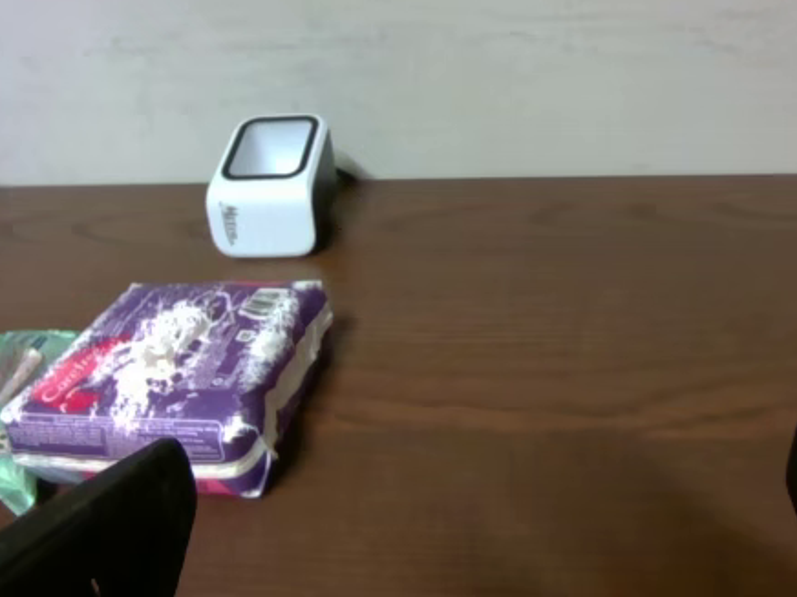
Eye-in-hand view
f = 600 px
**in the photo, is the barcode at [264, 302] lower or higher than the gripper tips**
Higher

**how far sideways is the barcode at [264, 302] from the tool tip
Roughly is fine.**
Left: 5 in

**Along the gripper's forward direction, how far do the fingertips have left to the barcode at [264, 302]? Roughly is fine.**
About 9 in

